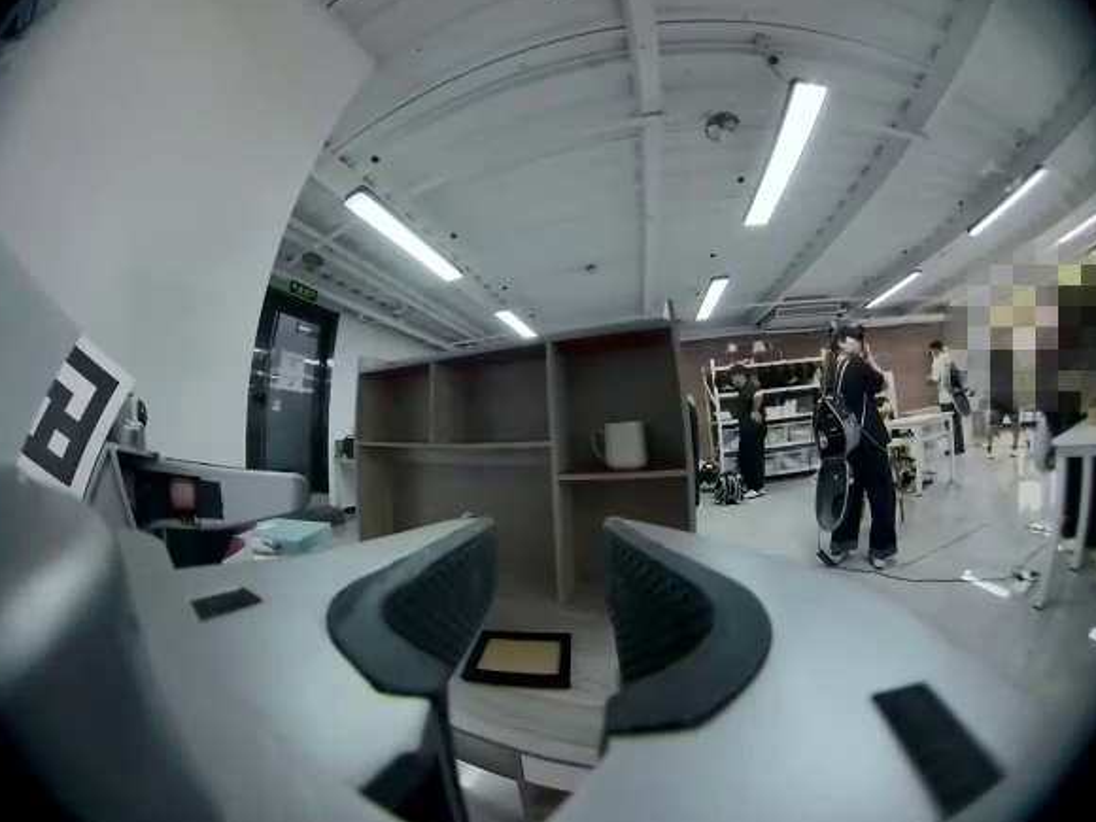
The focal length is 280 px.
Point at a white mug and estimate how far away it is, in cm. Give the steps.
Location: (624, 445)
Opposite edges: (620, 422), (620, 469)
Apparent size = 469 - 422 = 47 px
True size: about 9.2 cm
Depth = focal length * true size / apparent size = 280 * 9.2 / 47 = 54.8 cm
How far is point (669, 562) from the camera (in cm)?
6.4
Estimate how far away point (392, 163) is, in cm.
157.2
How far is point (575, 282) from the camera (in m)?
3.42
